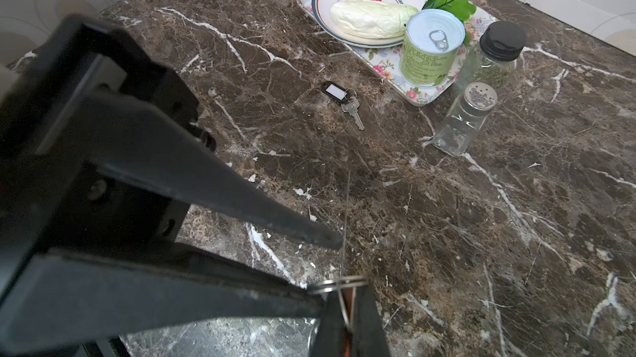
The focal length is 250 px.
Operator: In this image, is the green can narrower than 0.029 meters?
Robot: No
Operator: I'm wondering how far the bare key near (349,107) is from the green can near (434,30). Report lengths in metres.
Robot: 0.144 meters
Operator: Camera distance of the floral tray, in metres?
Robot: 0.387 meters
